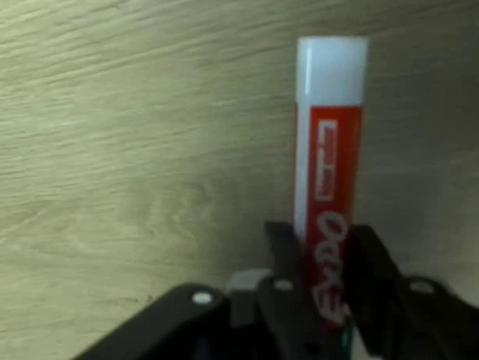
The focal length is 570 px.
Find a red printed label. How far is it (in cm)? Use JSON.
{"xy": [333, 159], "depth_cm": 15.0}
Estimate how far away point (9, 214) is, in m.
0.291
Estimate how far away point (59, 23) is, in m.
0.238
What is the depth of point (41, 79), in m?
0.252
